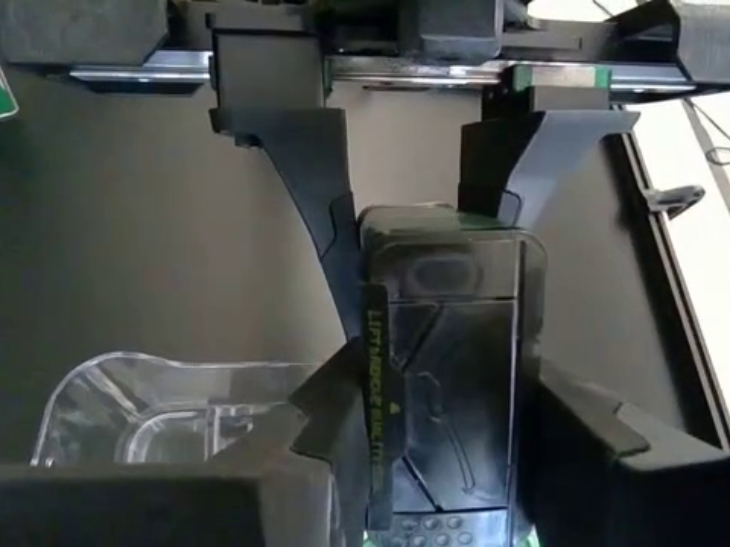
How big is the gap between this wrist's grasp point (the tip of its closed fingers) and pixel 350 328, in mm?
45

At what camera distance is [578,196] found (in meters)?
0.52

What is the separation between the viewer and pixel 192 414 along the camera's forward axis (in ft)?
1.17

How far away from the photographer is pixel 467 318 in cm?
8.1

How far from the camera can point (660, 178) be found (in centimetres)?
52.2

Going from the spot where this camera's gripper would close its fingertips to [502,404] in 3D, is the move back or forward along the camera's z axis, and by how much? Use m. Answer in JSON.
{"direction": "back", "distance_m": 0.025}

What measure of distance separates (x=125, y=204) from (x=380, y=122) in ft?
0.84

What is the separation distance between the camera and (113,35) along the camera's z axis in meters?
0.10

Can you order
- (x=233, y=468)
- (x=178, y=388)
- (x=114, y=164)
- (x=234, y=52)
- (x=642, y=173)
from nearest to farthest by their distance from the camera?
1. (x=233, y=468)
2. (x=234, y=52)
3. (x=178, y=388)
4. (x=114, y=164)
5. (x=642, y=173)

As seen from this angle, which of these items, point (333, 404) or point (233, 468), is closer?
point (233, 468)

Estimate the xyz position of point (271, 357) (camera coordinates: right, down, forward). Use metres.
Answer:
(-0.072, 0.066, 0.387)

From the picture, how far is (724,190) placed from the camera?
5.931ft

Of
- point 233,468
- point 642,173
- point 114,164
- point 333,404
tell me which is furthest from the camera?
point 642,173

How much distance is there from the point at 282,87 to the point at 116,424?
0.27 m

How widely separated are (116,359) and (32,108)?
31.1 cm

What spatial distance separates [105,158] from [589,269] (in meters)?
0.46

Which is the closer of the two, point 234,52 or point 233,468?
point 233,468

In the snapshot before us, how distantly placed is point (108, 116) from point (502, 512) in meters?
0.49

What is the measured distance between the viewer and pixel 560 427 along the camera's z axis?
0.07m

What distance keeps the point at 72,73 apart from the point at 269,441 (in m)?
0.10

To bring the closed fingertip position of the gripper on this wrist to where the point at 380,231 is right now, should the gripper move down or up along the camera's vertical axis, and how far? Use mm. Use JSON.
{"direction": "up", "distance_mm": 26}

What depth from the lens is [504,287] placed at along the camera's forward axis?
80 mm

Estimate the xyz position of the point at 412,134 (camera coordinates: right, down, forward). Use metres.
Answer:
(0.051, -0.145, 0.515)

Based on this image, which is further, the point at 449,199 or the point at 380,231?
the point at 449,199

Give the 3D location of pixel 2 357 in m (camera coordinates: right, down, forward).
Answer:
(-0.251, 0.058, 0.351)

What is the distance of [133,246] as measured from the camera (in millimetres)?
405

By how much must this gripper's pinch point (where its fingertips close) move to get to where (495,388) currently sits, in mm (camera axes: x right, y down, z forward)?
(6, 1, -25)
